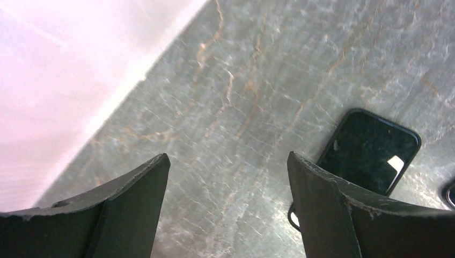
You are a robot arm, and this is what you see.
How big is the gap between the gripper tips and the black phone at (372,148)?
My estimate: 0.170 meters.
